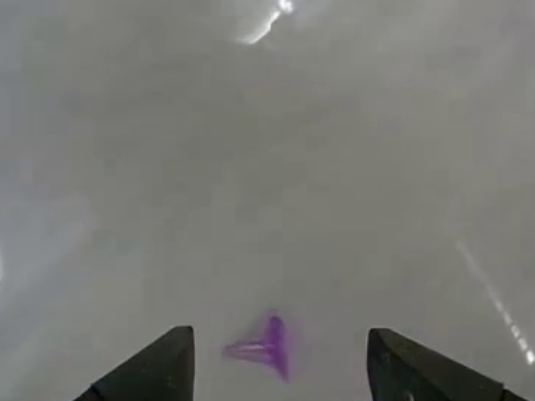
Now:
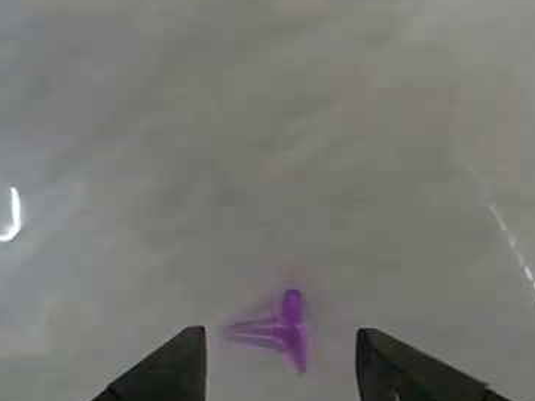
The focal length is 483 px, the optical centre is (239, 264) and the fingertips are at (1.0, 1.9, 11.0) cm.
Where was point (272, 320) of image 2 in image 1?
[256, 343]
